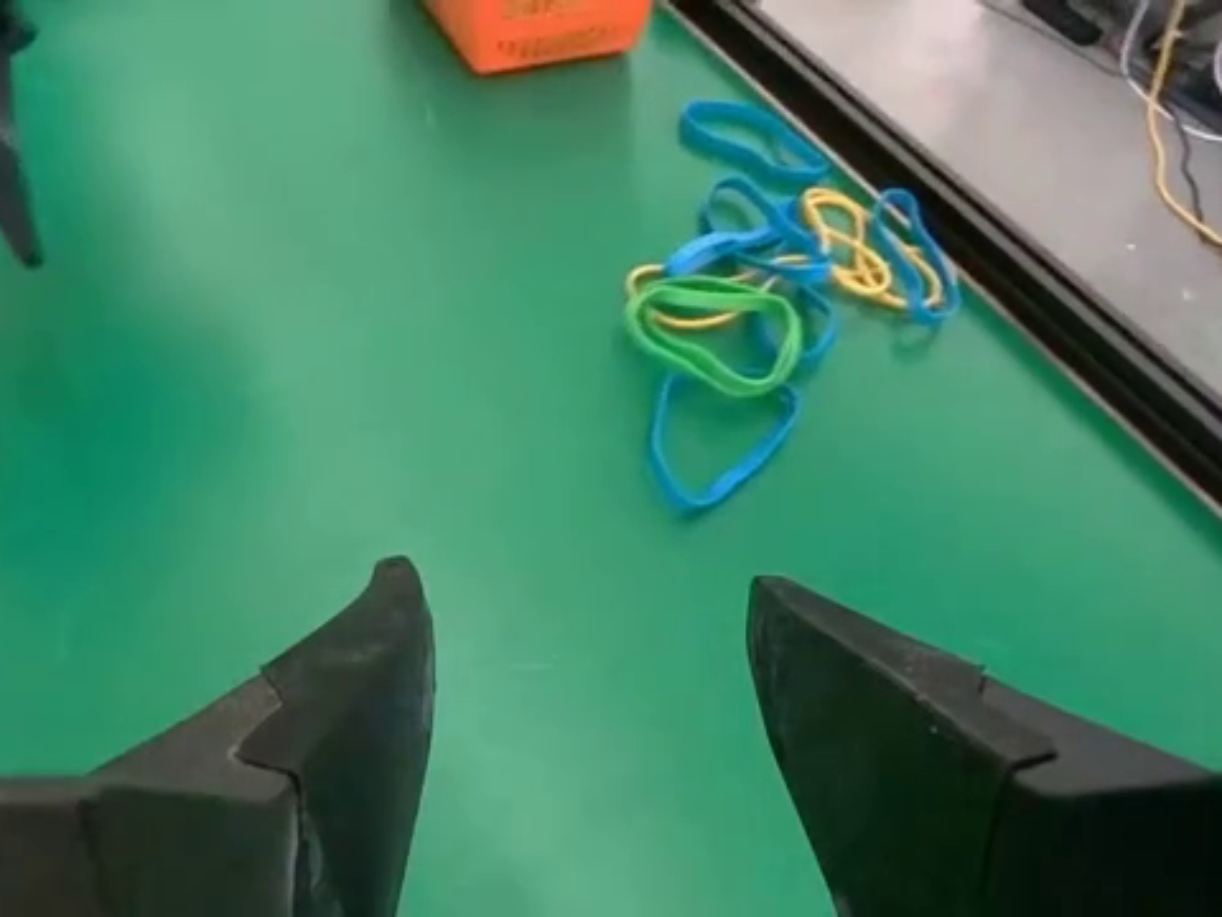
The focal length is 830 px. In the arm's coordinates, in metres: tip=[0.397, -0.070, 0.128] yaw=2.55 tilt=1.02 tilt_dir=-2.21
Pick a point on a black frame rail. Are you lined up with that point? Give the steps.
Black frame rail: pixel (1220, 454)
Where the gripper would land if lowered straight down: (523, 841)
Error right in the image ≈ 0.253 m
Error up in the image ≈ 0.135 m
Image right, in the arm's axes = (cos(yaw), sin(yaw)) = (cos(2.55), sin(2.55)) = (-0.830, 0.558)
Image up, in the arm's axes = (-sin(yaw), cos(yaw)) = (-0.558, -0.830)
Move = error right · image right + error up · image up = 0.253 · (-0.830, 0.558) + 0.135 · (-0.558, -0.830) = (-0.285, 0.029) m
New position = tip + move = (0.397, -0.070) + (-0.285, 0.029) = (0.112, -0.041) m
Length of the move = √((-0.285)² + 0.029²) = 0.286 m
Lined up (within 0.02 m)? 0.286 ≥ 0.02, so no
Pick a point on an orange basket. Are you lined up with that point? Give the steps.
Orange basket: pixel (515, 49)
Where the gripper would land if lowered straight down: (523, 841)
Error right in the image ≈ -0.010 m
Error up in the image ≈ 0.345 m
Image right, in the arm's axes = (cos(yaw), sin(yaw)) = (cos(2.55), sin(2.55)) = (-0.830, 0.558)
Image up, in the arm's axes = (-sin(yaw), cos(yaw)) = (-0.558, -0.830)
Move = error right · image right + error up · image up = -0.010 · (-0.830, 0.558) + 0.345 · (-0.558, -0.830) = (-0.184, -0.292) m
New position = tip + move = (0.397, -0.070) + (-0.184, -0.292) = (0.213, -0.362) m
Length of the move = √((-0.184)² + (-0.292)²) = 0.345 m
Lined up (within 0.02 m)? 0.345 ≥ 0.02, so no
